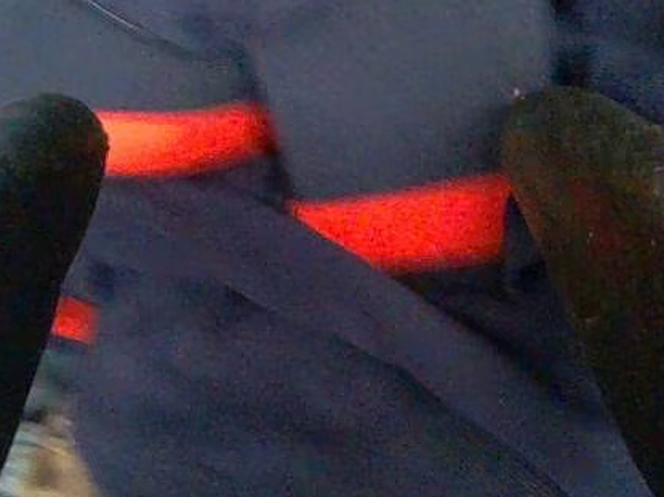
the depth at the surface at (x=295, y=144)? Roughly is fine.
11 centimeters

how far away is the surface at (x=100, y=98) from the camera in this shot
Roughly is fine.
12 centimeters

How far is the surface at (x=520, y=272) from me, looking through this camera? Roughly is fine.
11 centimeters

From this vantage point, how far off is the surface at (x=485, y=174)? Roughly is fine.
12 centimeters

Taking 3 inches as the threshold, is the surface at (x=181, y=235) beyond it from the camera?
yes

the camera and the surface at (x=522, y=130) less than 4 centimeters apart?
no

